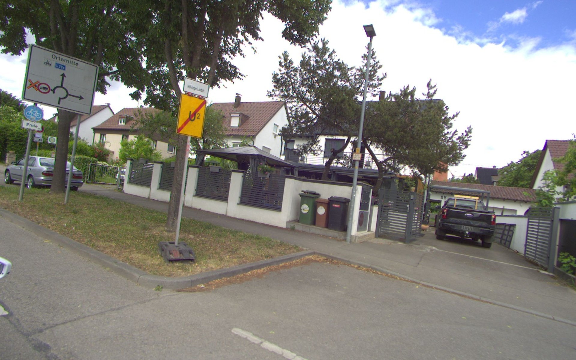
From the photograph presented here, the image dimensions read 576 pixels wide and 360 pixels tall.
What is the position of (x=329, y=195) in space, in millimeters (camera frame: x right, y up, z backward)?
(1401, -249, -10412)

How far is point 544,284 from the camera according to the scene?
6583 mm

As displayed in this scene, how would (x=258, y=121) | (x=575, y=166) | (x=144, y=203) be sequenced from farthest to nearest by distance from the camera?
(x=258, y=121), (x=575, y=166), (x=144, y=203)

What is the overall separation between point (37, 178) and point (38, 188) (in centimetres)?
58

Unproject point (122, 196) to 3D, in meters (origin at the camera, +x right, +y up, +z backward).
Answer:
(-7.70, -0.40, -13.65)

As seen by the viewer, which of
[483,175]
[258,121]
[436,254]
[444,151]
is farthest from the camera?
[483,175]

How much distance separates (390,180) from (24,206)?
664 inches

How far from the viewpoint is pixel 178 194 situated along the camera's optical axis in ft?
22.0

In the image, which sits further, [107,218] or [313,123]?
[313,123]

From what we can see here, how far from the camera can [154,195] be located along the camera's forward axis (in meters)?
14.0

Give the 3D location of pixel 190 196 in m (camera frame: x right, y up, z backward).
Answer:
(-4.25, -0.35, -12.71)

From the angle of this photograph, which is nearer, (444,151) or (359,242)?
(359,242)

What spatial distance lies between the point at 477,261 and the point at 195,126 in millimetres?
8081

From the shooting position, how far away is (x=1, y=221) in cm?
630

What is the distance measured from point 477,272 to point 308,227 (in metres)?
4.70

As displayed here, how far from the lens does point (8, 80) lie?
25.5 feet

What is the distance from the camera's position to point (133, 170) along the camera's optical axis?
1526cm

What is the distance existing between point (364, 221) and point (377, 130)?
9.34 ft

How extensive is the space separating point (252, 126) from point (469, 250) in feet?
82.2

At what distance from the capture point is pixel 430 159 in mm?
10038

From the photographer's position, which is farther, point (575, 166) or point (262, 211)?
point (575, 166)

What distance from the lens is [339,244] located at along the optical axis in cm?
830

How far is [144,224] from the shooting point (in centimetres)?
726
